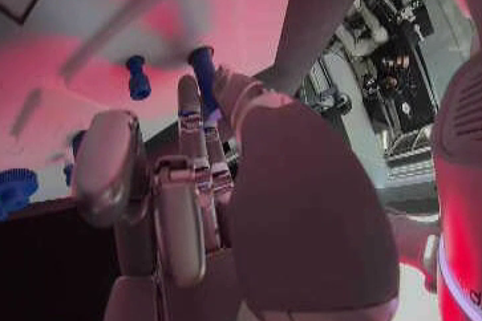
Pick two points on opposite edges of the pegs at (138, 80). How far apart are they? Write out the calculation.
Actual span ≈ 2.3 cm
Opposite edges: (136, 55), (141, 100)
Span in the image = √((141 - 136)² + (100 - 55)²) = 45 px
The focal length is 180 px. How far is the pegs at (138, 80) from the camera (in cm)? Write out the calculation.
Distance = focal length × actual span / span in the image = 180 × 2.3 / 45 = 9.2 cm
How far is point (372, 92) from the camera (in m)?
2.40
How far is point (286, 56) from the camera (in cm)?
23.8
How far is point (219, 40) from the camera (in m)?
0.13
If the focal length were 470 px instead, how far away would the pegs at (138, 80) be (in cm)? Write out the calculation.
Distance = focal length × actual span / span in the image = 470 × 2.3 / 45 = 24.0 cm
